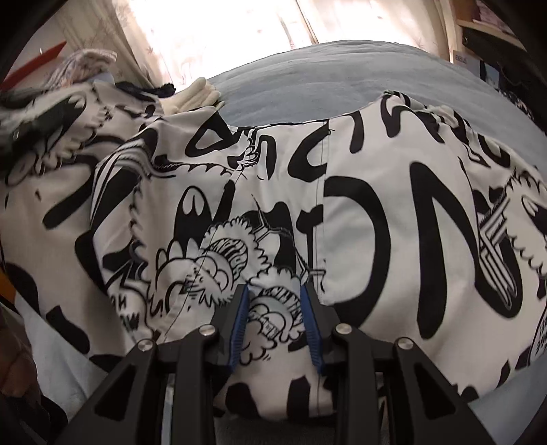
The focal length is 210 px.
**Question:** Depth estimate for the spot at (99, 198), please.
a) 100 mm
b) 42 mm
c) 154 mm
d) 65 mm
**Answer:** a

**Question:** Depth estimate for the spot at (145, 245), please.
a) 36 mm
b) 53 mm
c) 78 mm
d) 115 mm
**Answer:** d

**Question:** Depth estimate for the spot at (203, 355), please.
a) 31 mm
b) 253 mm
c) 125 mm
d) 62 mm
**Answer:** d

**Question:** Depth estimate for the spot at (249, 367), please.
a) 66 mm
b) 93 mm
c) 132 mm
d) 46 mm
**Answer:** b

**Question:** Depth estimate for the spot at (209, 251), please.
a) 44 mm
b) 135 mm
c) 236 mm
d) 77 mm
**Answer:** b

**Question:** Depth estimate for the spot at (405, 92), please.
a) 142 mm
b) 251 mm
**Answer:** b

